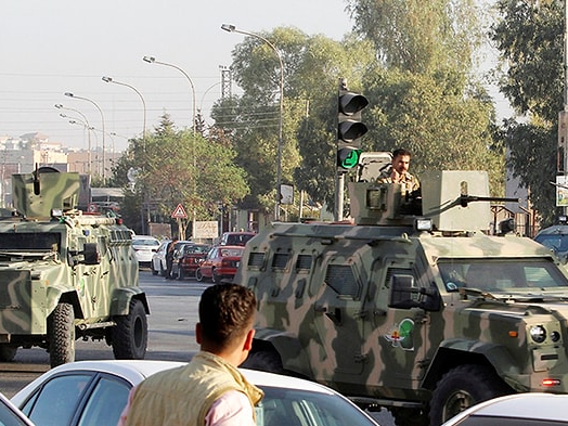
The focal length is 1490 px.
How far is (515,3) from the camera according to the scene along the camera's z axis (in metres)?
43.9

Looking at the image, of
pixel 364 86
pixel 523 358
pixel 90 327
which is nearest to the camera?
pixel 523 358

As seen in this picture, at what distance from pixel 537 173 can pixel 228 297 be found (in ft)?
132

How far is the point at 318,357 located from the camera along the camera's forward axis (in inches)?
507

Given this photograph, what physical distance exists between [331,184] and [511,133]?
2225 cm

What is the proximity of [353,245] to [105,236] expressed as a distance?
809 centimetres

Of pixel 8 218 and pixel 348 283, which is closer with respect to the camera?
pixel 348 283

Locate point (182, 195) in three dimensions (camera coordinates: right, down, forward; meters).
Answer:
(-5.21, -0.89, 76.33)

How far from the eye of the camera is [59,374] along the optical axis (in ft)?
24.8

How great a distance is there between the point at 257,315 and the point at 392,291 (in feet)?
7.63

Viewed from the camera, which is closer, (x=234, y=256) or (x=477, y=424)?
(x=477, y=424)

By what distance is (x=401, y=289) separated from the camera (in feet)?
37.9

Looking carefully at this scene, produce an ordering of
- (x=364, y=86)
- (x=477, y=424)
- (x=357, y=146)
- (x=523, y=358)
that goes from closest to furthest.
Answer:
(x=477, y=424) → (x=523, y=358) → (x=357, y=146) → (x=364, y=86)

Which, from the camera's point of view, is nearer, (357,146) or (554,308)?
(554,308)

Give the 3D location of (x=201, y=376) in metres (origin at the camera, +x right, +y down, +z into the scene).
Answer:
(-0.24, 0.48, 4.36)

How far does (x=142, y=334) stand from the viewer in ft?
68.6

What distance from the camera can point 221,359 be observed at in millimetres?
4399

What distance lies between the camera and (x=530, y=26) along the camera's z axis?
4335 cm

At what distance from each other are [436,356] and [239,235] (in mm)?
37279

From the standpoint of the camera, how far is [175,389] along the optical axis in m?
4.42

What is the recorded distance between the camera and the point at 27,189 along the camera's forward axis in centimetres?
2056

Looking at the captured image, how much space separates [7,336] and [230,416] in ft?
46.7

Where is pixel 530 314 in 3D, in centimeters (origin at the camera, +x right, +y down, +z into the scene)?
(184, 76, 1109)
